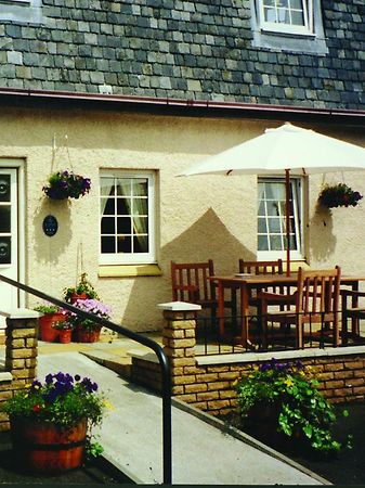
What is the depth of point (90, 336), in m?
9.93
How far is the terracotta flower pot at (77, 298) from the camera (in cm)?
1018.8
